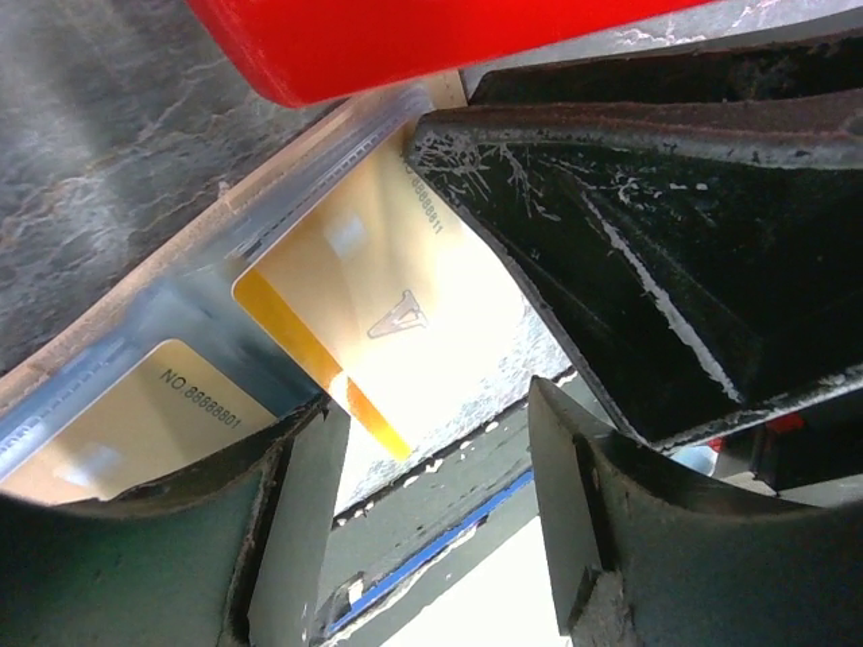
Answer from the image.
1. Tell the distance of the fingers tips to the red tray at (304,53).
4.1 inches
